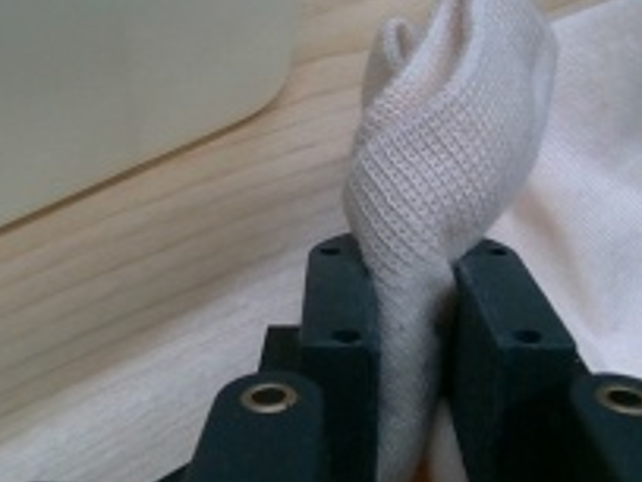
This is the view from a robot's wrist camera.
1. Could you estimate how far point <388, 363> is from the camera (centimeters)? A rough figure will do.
10
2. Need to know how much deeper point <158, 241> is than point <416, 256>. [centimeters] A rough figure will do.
6
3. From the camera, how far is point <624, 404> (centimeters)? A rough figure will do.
7
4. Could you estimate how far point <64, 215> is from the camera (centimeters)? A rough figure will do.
15
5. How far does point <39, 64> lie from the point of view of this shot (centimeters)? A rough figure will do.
12
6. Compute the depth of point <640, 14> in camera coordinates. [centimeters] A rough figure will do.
15
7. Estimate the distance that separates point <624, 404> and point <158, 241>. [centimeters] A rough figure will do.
11
